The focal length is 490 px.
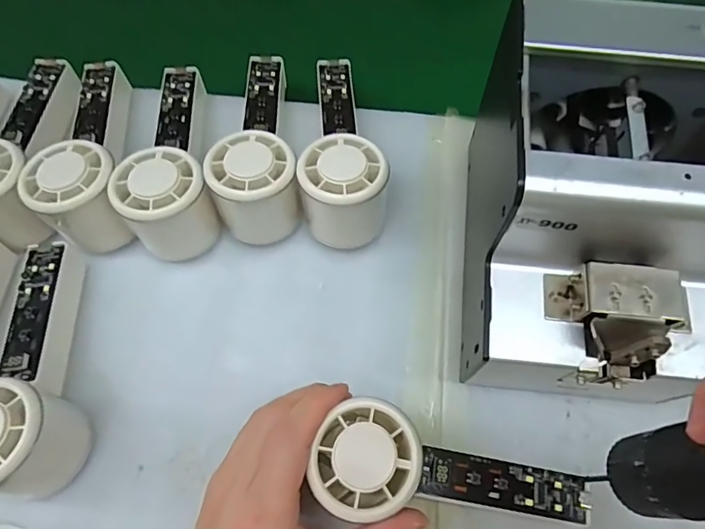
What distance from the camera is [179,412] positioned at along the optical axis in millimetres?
319

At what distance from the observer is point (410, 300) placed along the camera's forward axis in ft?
1.084

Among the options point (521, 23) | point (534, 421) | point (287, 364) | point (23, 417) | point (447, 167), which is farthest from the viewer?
point (447, 167)

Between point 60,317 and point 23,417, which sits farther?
point 60,317

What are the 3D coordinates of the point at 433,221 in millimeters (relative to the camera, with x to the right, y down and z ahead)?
(59, -31, 349)

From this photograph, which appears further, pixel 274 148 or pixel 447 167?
pixel 447 167

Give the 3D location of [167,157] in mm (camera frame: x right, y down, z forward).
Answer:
(-119, -69, 323)

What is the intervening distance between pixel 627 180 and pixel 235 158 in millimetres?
227

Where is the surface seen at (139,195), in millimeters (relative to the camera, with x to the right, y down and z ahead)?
(-130, -42, 309)

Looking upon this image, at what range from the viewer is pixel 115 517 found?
29.3cm

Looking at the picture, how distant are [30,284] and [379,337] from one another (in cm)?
22.4

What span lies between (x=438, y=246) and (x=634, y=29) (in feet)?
0.554

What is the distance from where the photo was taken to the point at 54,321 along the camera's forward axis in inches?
12.29

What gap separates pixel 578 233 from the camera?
0.801 ft

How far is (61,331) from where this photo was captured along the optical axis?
1.042 ft

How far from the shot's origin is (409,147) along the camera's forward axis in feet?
1.230

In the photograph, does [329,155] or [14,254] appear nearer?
[329,155]

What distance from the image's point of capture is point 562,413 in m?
0.295

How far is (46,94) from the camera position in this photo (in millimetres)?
387

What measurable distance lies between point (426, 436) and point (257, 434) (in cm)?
10.5

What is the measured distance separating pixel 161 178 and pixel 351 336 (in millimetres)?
158

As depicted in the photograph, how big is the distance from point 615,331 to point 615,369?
25 mm

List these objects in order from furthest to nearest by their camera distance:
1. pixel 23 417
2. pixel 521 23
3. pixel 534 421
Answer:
pixel 534 421, pixel 23 417, pixel 521 23
